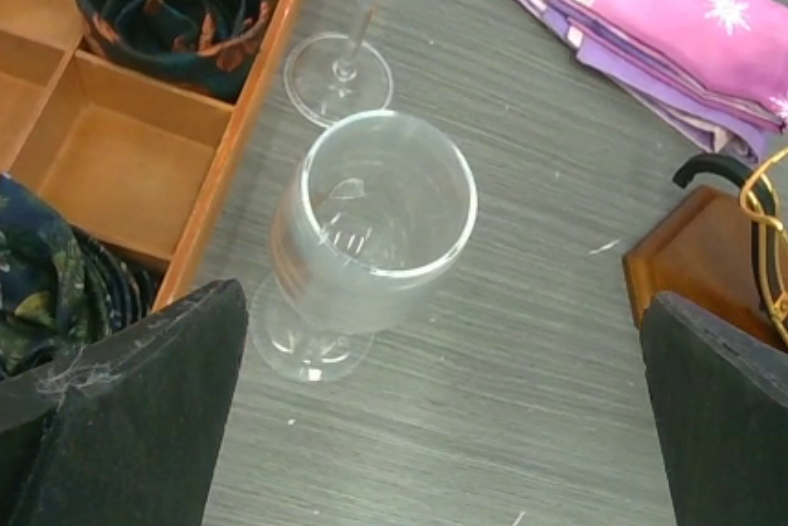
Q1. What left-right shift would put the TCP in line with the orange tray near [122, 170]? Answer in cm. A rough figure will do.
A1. left 17 centimetres

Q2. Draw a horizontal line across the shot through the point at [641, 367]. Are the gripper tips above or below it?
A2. above

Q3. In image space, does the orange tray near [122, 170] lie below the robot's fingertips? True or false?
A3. false

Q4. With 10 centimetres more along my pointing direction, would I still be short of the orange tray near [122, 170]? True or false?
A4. true

